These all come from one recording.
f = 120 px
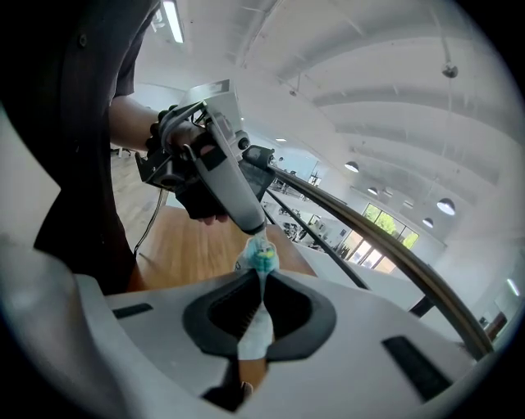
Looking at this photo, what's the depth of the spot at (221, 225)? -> 0.504 m
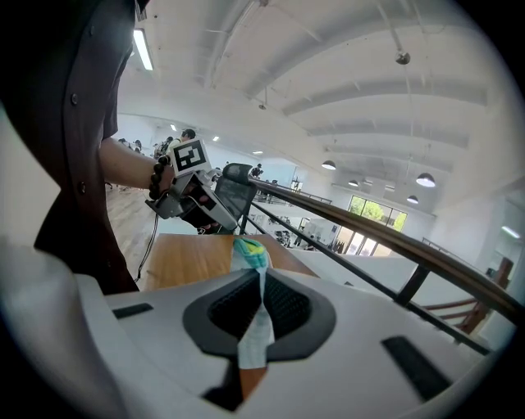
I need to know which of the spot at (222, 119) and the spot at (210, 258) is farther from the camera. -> the spot at (222, 119)
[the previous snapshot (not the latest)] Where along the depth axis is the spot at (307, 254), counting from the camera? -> 2.188 m
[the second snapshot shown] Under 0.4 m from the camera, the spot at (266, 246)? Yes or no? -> no
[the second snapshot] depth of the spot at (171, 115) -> 2.840 m
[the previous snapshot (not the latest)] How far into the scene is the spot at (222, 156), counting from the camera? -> 0.091 m
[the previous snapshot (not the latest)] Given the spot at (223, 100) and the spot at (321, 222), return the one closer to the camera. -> the spot at (223, 100)
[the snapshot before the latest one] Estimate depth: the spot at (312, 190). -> 0.719 m
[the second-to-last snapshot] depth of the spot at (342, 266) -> 0.493 m
